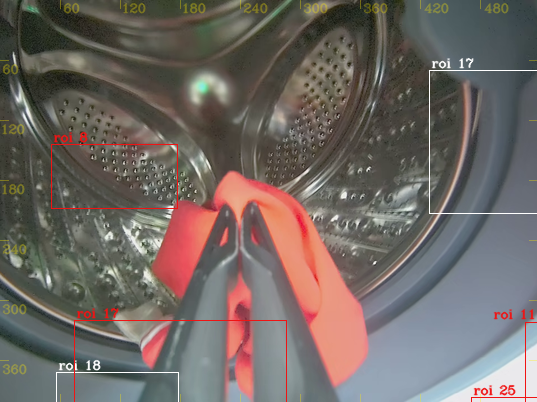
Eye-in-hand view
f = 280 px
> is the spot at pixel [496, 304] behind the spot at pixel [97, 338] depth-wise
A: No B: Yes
A
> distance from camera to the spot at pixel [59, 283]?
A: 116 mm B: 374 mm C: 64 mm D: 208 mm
D
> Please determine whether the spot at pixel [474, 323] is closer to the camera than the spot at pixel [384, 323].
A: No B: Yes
B
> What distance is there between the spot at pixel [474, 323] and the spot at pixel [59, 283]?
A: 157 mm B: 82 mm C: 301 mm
C
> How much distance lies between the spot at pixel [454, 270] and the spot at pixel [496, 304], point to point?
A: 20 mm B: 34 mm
B
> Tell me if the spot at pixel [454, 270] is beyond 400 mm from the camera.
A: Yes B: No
B
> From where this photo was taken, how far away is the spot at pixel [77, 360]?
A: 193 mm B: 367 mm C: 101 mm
A
